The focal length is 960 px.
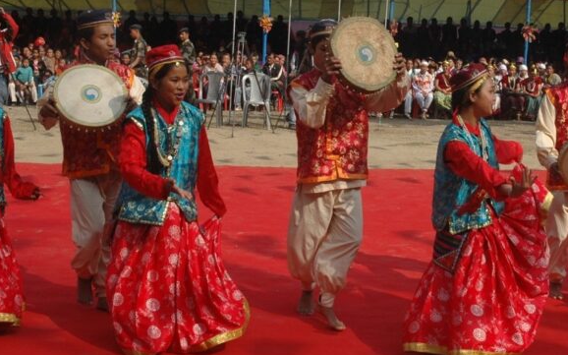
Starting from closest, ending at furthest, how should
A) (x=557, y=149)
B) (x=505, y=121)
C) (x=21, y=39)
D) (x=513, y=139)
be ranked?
(x=557, y=149) < (x=513, y=139) < (x=505, y=121) < (x=21, y=39)

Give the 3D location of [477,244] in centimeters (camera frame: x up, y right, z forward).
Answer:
(-32, 91, 451)

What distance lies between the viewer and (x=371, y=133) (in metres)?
16.6

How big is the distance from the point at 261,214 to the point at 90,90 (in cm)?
341

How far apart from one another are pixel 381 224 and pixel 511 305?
3591 mm

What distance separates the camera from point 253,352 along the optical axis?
4.68 metres

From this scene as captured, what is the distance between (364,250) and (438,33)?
18459mm

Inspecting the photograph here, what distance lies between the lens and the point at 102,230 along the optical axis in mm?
5422

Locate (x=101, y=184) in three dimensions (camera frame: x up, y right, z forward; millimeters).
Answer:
(-40, -1048, 5521)

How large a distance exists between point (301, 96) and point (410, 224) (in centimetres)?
323

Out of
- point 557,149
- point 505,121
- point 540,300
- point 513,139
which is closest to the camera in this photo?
point 540,300

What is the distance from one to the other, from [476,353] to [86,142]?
247 centimetres

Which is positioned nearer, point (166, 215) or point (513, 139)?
point (166, 215)

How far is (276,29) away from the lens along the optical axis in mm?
24241

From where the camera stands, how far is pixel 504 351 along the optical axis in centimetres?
436

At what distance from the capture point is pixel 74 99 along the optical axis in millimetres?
5110

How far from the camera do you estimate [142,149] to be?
4679mm

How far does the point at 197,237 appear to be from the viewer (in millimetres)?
4758

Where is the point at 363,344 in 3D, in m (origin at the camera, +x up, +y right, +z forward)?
(-0.85, 0.40, 4.84)

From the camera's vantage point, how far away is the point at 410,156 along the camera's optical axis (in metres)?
13.2

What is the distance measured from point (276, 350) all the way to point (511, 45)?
21.4 metres

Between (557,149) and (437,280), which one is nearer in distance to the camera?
(437,280)

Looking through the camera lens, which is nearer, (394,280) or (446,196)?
(446,196)
